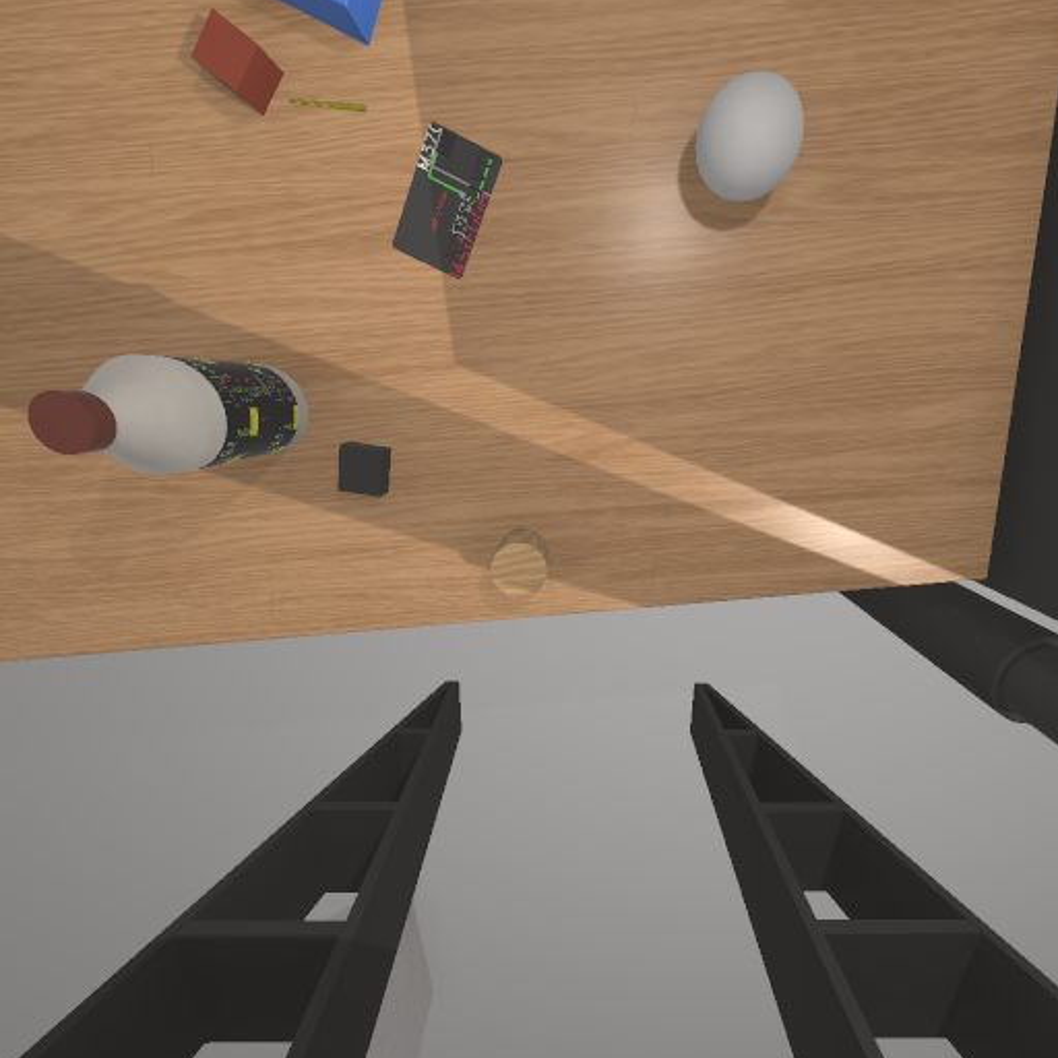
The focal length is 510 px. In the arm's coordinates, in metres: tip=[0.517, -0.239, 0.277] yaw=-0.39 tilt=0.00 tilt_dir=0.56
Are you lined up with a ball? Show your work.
Ball: pixel (749, 135)
Where the gripper would land: (571, 489)
Error right in the picture: about 0.103 m
Error up in the picture: about 0.228 m
Picture right, in the arm's axes = (cos(yaw), sin(yaw)) = (cos(-0.39), sin(-0.39)) = (0.925, -0.380)
Picture up, in the arm's axes = (-sin(yaw), cos(yaw)) = (0.380, 0.925)
Move = error right * picture right + error up * picture up = 0.103 * (0.925, -0.380) + 0.228 * (0.380, 0.925) = (0.182, 0.172) m
New position = tip + move = (0.517, -0.239) + (0.182, 0.172) = (0.699, -0.067) m
Distance to move = sqrt(0.182^2 + 0.172^2) = 0.250 m
Lined up (within 0.02 m)? 0.250 >= 0.02, so no
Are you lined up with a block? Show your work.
Block: pixel (364, 468)
Where the gripper would land: (571, 489)
Error right in the picture: about -0.162 m
Error up in the picture: about 0.019 m
Picture right, in the arm's axes = (cos(yaw), sin(yaw)) = (cos(-0.39), sin(-0.39)) = (0.925, -0.380)
Picture up, in the arm's axes = (-sin(yaw), cos(yaw)) = (0.380, 0.925)
Move = error right * picture right + error up * picture up = -0.162 * (0.925, -0.380) + 0.019 * (0.380, 0.925) = (-0.143, 0.079) m
New position = tip + move = (0.517, -0.239) + (-0.143, 0.079) = (0.374, -0.160) m
Distance to move = sqrt((-0.143)^2 + 0.079^2) = 0.163 m
Lined up (within 0.02 m)? 0.163 >= 0.02, so no
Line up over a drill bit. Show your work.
Drill bit: pixel (333, 104)
Where the gripper would land: (571, 489)
Error right in the picture: about -0.165 m
Error up in the picture: about 0.264 m
Picture right, in the arm's axes = (cos(yaw), sin(yaw)) = (cos(-0.39), sin(-0.39)) = (0.925, -0.380)
Picture up, in the arm's axes = (-sin(yaw), cos(yaw)) = (0.380, 0.925)
Move = error right * picture right + error up * picture up = -0.165 * (0.925, -0.380) + 0.264 * (0.380, 0.925) = (-0.052, 0.307) m
New position = tip + move = (0.517, -0.239) + (-0.052, 0.307) = (0.465, 0.068) m
Distance to move = sqrt((-0.052)^2 + 0.307^2) = 0.311 m
Lined up to begin with (within 0.02 m)? 0.311 >= 0.02, so no
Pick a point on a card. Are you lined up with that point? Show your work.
Card: pixel (447, 201)
Where the gripper would land: (571, 489)
Error right in the picture: about -0.092 m
Error up in the picture: about 0.208 m
Picture right, in the arm's axes = (cos(yaw), sin(yaw)) = (cos(-0.39), sin(-0.39)) = (0.925, -0.380)
Picture up, in the arm's axes = (-sin(yaw), cos(yaw)) = (0.380, 0.925)
Move = error right * picture right + error up * picture up = -0.092 * (0.925, -0.380) + 0.208 * (0.380, 0.925) = (-0.006, 0.227) m
New position = tip + move = (0.517, -0.239) + (-0.006, 0.227) = (0.511, -0.012) m
Distance to move = sqrt((-0.006)^2 + 0.227^2) = 0.227 m
Lined up (within 0.02 m)? 0.227 >= 0.02, so no
